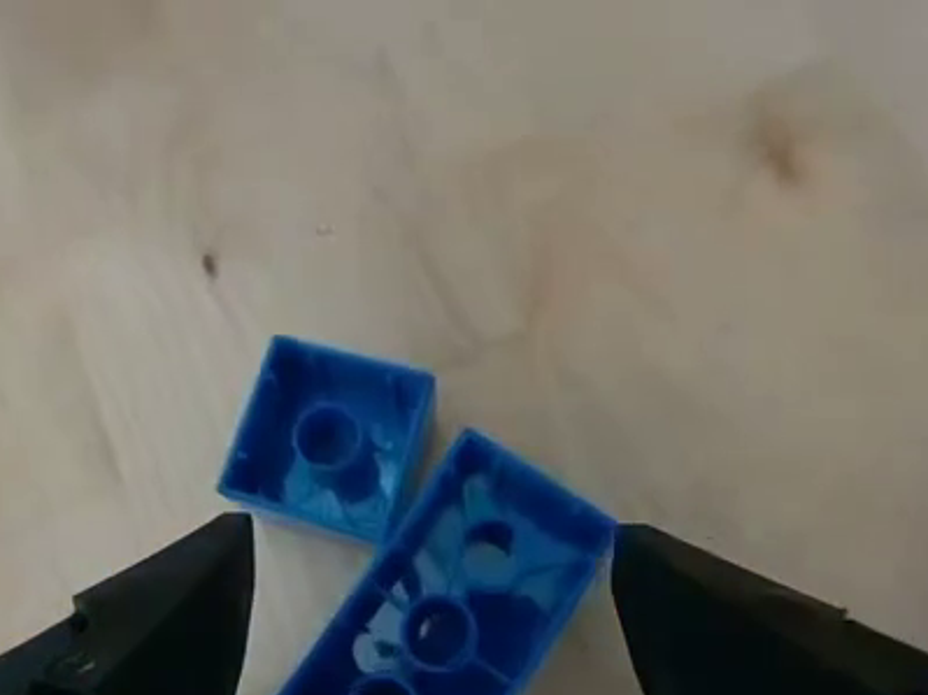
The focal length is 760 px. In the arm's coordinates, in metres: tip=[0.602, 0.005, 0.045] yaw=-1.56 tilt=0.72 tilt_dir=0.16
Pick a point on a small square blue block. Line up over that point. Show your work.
Small square blue block: at (324, 435)
Spot straight below the gripper: (454, 577)
Offset right in the picture ~ -0.022 m
Offset up in the picture ~ 0.025 m
Picture right, in the arm's axes = (cos(yaw), sin(yaw)) = (cos(-1.56), sin(-1.56)) = (0.011, -1.000)
Picture up, in the arm's axes = (-sin(yaw), cos(yaw)) = (1.000, 0.011)
Move = offset right * picture right + offset up * picture up = -0.022 * (0.011, -1.000) + 0.025 * (1.000, 0.011) = (0.025, 0.022) m
New position = tip + move = (0.602, 0.005) + (0.025, 0.022) = (0.627, 0.027) m
Length of the move = sqrt(0.025**2 + 0.022**2) = 0.033 m
Lined up to begin with (within 0.02 m)? 0.033 >= 0.02, so no
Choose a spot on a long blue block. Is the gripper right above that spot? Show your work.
Long blue block: at (429, 640)
Spot straight below the gripper: (454, 577)
Offset right in the picture ~ -0.004 m
Offset up in the picture ~ -0.010 m
Picture right, in the arm's axes = (cos(yaw), sin(yaw)) = (cos(-1.56), sin(-1.56)) = (0.011, -1.000)
Picture up, in the arm's axes = (-sin(yaw), cos(yaw)) = (1.000, 0.011)
Move = offset right * picture right + offset up * picture up = -0.004 * (0.011, -1.000) + (-0.010) * (1.000, 0.011) = (-0.010, 0.004) m
New position = tip + move = (0.602, 0.005) + (-0.010, 0.004) = (0.592, 0.009) m
Length of the move = sqrt((-0.010)**2 + 0.004**2) = 0.011 m
Lined up (within 0.02 m)? 0.011 < 0.02, so yes
